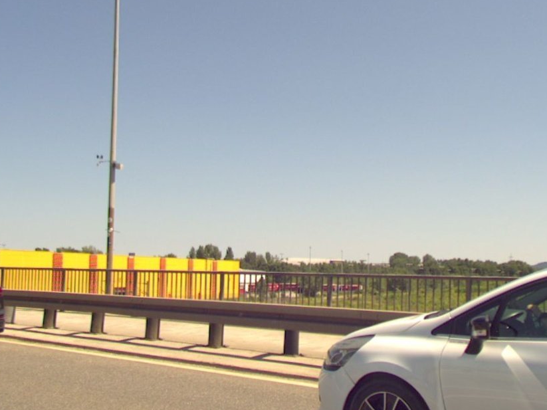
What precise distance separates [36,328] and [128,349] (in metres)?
3.48

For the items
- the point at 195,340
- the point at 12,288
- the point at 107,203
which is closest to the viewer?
the point at 12,288

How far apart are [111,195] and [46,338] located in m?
5.24

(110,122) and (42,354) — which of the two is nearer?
(42,354)

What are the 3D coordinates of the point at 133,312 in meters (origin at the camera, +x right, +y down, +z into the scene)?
(-2.12, 1.59, 9.96)

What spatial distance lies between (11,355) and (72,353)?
828 mm

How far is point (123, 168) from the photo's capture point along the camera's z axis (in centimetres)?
1561

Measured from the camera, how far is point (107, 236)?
49.9 feet

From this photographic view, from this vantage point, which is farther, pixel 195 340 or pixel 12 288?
pixel 195 340

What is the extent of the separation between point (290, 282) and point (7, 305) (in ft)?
16.1

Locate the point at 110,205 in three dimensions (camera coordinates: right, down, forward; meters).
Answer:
(-3.79, 0.02, 15.41)

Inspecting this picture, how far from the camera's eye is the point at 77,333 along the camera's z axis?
1120 cm

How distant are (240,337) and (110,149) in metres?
6.70

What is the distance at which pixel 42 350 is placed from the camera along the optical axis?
9678 millimetres

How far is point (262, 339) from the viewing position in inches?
412

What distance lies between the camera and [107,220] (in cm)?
1524

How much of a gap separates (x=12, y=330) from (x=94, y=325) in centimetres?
388

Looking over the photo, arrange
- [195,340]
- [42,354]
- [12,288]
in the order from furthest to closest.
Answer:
1. [195,340]
2. [42,354]
3. [12,288]

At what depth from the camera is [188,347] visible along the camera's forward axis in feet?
31.1

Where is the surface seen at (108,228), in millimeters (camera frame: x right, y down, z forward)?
(-3866, 533, 15389)

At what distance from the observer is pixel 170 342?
994 cm

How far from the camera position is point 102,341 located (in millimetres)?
10233

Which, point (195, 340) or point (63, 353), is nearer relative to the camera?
point (63, 353)
